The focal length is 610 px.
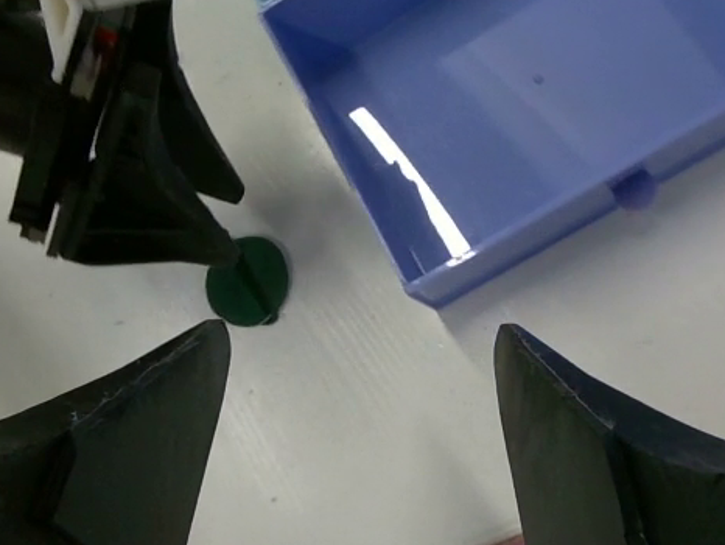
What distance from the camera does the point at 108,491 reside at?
0.09 m

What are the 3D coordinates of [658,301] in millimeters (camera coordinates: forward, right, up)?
(298, 147, -14)

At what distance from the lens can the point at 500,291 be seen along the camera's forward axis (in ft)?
1.05

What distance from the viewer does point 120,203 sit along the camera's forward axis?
25.8cm

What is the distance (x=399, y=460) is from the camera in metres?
0.32

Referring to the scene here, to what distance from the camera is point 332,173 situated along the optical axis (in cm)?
36.0

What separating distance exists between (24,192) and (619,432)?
232 millimetres

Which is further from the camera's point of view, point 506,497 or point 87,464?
point 506,497

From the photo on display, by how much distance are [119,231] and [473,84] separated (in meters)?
0.20

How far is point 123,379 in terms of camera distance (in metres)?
0.10

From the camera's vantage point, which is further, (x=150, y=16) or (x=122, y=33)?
(x=150, y=16)

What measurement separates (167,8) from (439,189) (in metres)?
0.16

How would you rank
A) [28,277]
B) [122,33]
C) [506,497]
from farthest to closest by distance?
[28,277] → [506,497] → [122,33]

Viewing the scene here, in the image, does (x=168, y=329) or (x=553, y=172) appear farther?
(x=168, y=329)

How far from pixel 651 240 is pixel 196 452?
0.26 m

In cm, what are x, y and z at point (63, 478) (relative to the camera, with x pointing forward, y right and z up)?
(7.7, -3.7, -2.5)

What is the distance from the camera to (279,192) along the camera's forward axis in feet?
1.21

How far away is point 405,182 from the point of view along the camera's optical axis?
1.124 ft

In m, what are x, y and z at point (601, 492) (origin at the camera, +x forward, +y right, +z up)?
(0.075, 0.030, -0.027)

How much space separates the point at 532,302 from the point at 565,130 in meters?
0.09

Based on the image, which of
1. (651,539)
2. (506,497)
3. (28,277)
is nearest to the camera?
(651,539)

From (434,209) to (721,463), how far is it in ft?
0.91

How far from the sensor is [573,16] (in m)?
0.33
